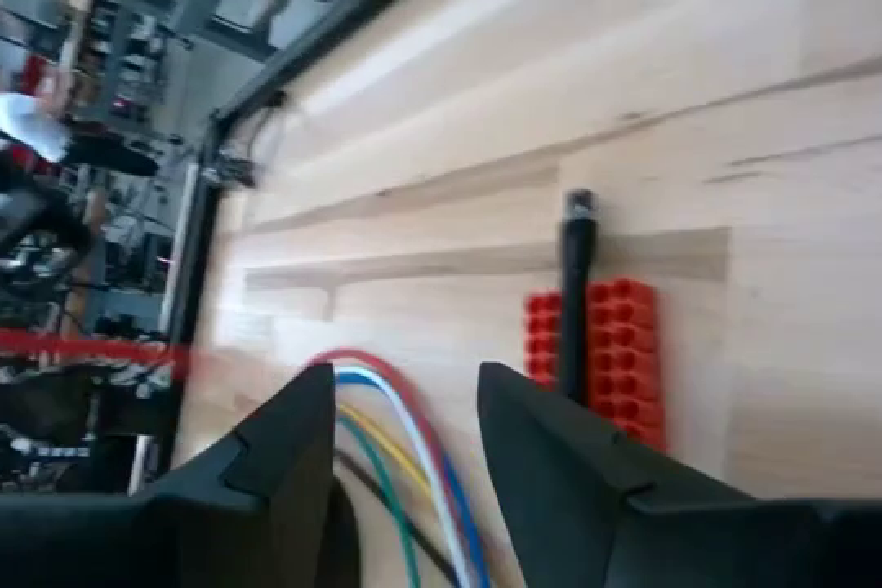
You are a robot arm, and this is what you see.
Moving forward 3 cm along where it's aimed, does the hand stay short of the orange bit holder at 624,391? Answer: Yes
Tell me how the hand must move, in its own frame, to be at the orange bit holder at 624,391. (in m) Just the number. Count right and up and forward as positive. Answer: (+0.074, -0.035, +0.052)
